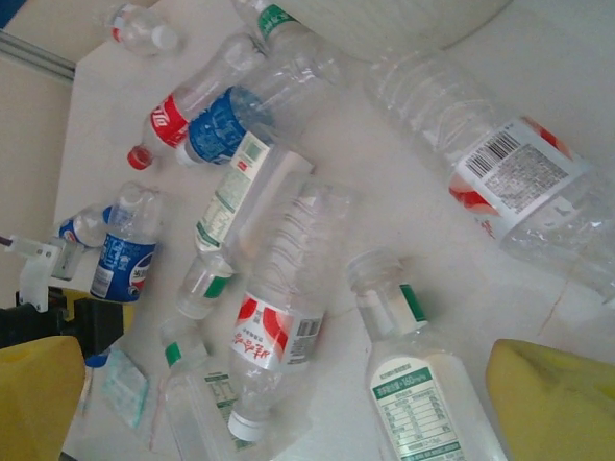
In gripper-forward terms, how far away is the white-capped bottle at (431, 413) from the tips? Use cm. About 8.5cm.
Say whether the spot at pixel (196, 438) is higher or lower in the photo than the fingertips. Lower.
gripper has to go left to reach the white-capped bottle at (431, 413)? Nope.
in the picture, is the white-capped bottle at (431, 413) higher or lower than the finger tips Lower.
